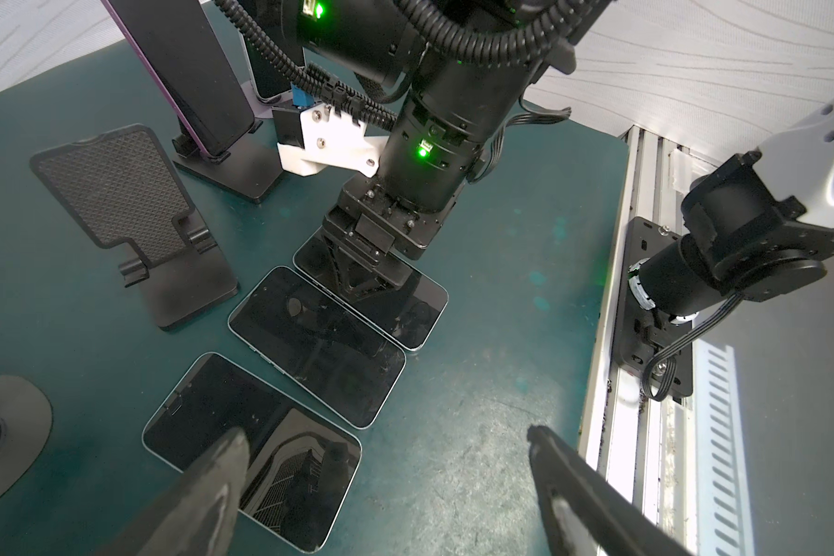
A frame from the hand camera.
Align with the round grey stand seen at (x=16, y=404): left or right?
left
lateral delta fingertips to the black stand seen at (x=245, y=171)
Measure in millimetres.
left: 154 millimetres
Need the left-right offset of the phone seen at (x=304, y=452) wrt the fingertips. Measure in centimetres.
left: 5.8 centimetres
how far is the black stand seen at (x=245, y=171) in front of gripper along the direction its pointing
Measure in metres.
0.300 metres
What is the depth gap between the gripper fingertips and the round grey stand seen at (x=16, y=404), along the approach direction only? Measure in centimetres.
10.2 centimetres
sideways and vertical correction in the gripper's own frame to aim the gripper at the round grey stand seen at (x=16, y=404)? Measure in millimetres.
left: 266 millimetres, down: 96 millimetres
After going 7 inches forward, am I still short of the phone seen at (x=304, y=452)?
nope
